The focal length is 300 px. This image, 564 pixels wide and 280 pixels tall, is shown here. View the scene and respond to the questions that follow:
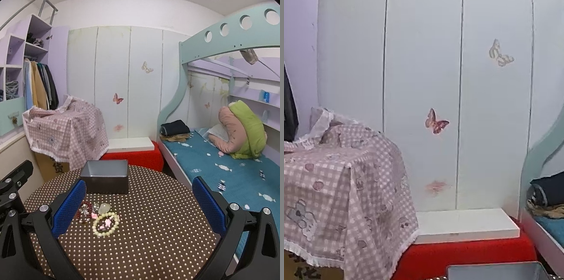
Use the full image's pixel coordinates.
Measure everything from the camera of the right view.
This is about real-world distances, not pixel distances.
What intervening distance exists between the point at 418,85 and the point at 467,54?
31.0 centimetres

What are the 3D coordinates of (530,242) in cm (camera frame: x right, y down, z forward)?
(52.8, 49.4, 134.5)

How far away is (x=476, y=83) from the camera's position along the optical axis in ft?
5.20

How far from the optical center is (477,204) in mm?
1675

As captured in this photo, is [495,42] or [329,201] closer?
[329,201]

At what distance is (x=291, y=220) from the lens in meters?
0.84

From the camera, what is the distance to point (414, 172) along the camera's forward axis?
1.63 meters

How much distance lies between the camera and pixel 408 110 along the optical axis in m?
1.59

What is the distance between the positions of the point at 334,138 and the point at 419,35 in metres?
0.69

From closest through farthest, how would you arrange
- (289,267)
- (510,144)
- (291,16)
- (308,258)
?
(308,258) < (289,267) < (291,16) < (510,144)

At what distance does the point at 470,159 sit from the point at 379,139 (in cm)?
55.3

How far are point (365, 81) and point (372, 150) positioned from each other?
0.56m

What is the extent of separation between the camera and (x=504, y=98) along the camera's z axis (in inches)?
63.10

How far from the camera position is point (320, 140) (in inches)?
55.10

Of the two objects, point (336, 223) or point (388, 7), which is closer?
point (336, 223)

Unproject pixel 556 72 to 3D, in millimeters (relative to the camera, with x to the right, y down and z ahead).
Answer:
(750, -424, 1589)

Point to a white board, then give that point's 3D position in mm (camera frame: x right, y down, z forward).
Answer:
(467, 223), at (219, 423, 1458)

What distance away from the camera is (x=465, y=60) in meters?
1.57
